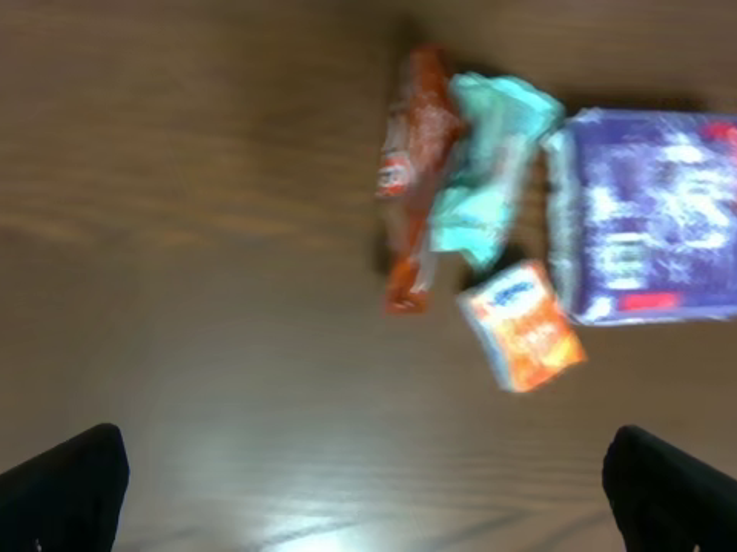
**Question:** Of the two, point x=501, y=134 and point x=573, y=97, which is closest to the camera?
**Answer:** Looks like point x=501, y=134.

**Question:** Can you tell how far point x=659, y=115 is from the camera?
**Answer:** Close to 303 millimeters.

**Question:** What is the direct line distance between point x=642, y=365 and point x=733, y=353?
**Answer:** I get 75 millimeters.

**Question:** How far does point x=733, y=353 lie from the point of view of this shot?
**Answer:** 371 millimeters from the camera.

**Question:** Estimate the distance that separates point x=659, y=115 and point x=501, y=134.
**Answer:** About 99 millimeters, straight-line.

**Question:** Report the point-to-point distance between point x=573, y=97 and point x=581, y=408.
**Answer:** My estimate is 221 millimeters.

